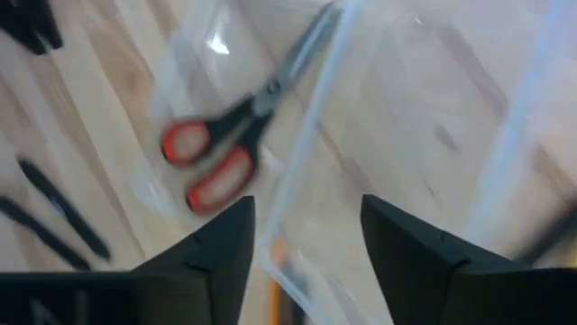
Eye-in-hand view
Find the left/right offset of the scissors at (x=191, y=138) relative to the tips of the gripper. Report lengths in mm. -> Best guess: 93 millimeters to the left.
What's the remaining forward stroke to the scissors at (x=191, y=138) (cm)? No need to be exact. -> Approx. 15 centimeters.
